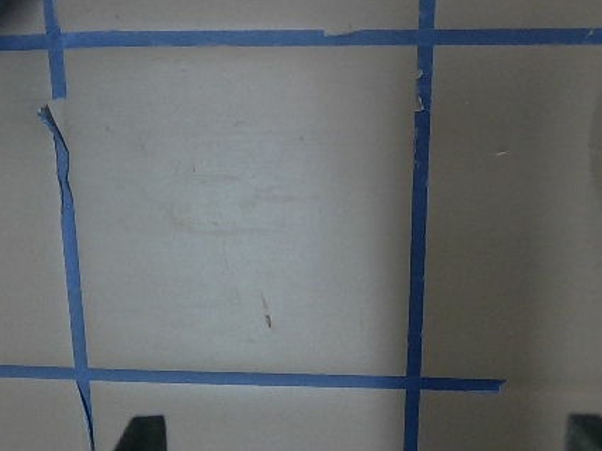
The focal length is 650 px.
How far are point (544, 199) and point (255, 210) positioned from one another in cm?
19.1

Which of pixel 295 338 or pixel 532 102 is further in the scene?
pixel 295 338

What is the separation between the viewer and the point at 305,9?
0.406 metres

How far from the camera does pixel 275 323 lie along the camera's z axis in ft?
1.520

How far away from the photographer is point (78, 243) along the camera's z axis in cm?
45.9

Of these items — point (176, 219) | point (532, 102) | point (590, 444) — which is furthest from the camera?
point (176, 219)

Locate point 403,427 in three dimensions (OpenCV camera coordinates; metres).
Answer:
(0.074, 0.145, 0.476)

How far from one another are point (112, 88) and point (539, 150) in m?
0.281

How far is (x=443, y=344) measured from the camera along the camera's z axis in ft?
1.502

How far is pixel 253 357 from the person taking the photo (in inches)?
18.55

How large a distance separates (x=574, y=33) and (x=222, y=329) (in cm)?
30.4

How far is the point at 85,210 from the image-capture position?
45.2 centimetres

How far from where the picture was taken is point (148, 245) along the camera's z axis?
17.92 inches

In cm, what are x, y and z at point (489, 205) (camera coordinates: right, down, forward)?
(12.5, -1.4, 43.0)

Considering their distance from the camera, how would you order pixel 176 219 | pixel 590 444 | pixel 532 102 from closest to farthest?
pixel 590 444
pixel 532 102
pixel 176 219

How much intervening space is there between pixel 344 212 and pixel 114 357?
19.8 cm

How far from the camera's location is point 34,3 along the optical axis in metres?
0.418

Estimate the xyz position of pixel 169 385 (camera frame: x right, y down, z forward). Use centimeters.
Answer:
(-9.5, 11.6, 48.2)

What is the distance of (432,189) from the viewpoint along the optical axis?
430 millimetres

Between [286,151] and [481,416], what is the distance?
0.234 metres

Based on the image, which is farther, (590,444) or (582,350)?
(582,350)

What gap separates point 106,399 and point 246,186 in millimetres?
193

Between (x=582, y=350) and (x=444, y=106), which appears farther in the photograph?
(x=582, y=350)
